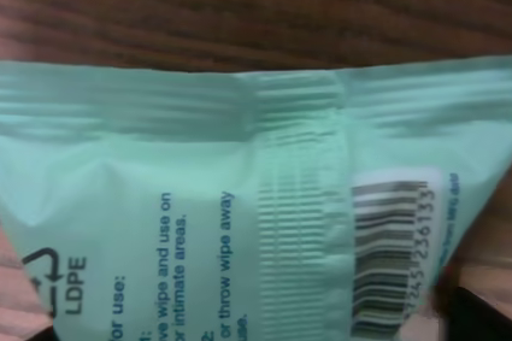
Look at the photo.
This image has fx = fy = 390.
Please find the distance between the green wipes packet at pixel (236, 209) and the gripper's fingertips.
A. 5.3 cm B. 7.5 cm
A

